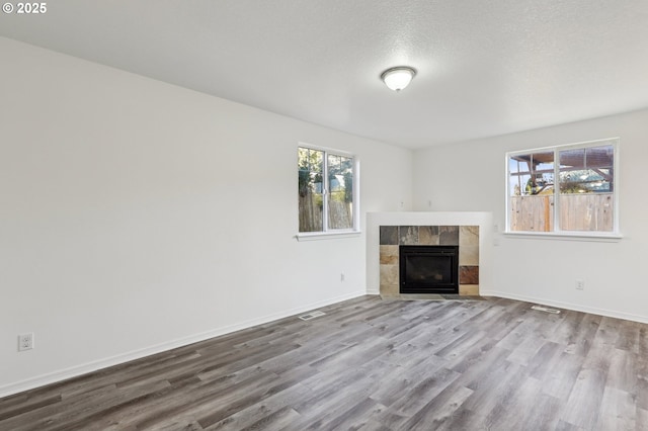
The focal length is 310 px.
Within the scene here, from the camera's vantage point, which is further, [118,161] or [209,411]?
[118,161]

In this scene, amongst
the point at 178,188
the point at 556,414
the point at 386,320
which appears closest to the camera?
the point at 556,414

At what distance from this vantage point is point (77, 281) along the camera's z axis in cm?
250

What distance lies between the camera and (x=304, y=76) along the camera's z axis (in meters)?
2.81

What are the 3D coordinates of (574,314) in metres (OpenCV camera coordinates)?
(3.30, 1.30, 4.01)

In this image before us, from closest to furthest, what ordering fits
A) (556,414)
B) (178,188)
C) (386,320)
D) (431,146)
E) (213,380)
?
(556,414) → (213,380) → (178,188) → (386,320) → (431,146)

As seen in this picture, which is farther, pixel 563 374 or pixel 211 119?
pixel 211 119

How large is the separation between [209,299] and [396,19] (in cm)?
304

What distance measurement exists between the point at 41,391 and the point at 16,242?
1125 millimetres

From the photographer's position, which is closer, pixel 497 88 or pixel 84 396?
pixel 84 396

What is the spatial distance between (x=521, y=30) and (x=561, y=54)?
57 cm

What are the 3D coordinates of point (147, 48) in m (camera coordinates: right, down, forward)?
(-1.36, -1.29, 2.35)

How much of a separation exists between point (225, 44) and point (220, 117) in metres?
1.15

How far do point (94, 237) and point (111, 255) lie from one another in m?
0.20

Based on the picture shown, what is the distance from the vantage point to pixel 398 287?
4.98 m

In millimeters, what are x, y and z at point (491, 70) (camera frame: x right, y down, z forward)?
(1461, -1267, 2660)

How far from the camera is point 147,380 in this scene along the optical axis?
2424 mm

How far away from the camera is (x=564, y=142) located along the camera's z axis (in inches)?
169

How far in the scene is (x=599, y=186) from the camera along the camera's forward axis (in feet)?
13.4

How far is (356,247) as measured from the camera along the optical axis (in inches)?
194

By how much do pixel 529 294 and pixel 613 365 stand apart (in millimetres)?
2043

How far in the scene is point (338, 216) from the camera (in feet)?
15.7

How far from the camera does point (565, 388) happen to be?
2.31 meters
